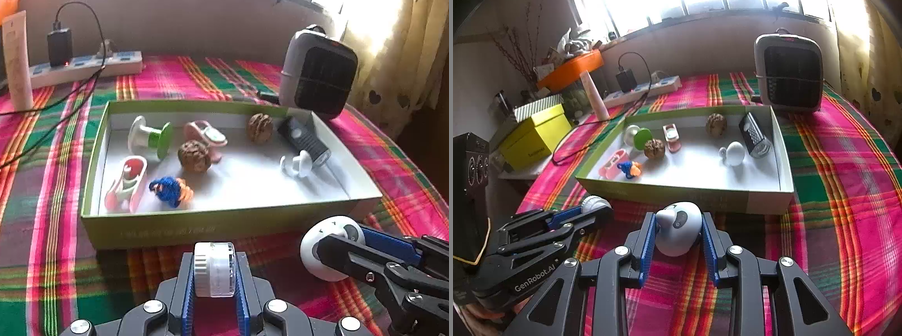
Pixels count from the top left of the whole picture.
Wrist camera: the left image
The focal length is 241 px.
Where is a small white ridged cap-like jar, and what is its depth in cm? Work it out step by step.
Position in the image: (215, 270)
Edge pixels: (193, 270), (236, 270)
Apparent size = 236 − 193 = 43 px
True size ≈ 1.9 cm
Distance = focal length × true size / apparent size = 241 × 1.9 / 43 = 10.6 cm
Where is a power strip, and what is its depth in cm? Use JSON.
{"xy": [85, 68], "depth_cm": 31.7}
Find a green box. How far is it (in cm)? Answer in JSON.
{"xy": [213, 220], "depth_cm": 14.5}
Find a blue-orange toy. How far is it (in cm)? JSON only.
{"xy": [171, 189], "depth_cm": 17.0}
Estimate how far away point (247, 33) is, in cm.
52.5
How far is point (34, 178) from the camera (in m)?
0.17
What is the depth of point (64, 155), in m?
0.20
